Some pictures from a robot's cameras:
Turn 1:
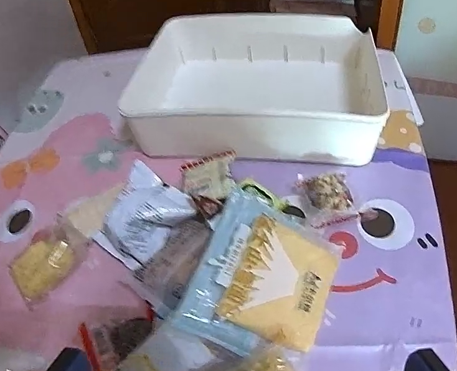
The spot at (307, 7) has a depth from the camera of 1183 mm.
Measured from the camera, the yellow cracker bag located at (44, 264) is 386 mm away.
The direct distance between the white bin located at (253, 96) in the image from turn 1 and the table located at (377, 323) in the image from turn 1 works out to 373 mm.
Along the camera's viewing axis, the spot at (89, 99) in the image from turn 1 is 626 mm out.
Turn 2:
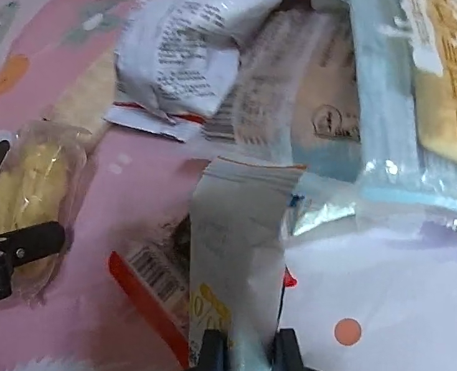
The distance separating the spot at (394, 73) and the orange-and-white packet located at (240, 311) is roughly 96 mm.
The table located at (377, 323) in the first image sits 331 mm from the camera.
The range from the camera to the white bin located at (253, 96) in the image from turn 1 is 568 mm.
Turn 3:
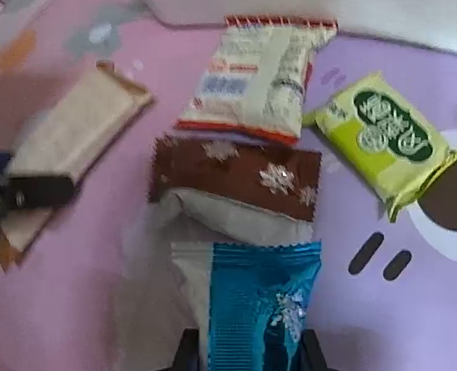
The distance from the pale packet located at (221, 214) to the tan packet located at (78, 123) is 121 mm.
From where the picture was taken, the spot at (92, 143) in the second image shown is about 248 mm away.
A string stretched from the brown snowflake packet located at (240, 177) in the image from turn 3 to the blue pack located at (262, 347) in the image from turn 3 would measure 93 mm.
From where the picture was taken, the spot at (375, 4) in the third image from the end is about 921 mm away.
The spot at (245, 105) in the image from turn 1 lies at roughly 556 mm from the camera.
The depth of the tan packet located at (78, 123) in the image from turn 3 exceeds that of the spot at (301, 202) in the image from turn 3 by 54 mm.
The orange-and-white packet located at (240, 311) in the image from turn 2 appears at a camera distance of 107 mm.
